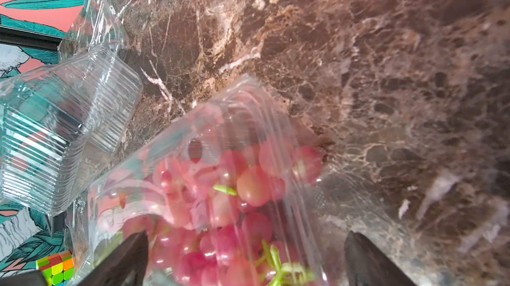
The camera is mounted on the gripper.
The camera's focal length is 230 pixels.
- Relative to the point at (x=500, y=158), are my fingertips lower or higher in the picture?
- lower
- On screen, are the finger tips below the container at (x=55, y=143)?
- yes
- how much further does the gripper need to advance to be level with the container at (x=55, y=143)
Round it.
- 4 inches
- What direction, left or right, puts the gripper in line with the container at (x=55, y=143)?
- left
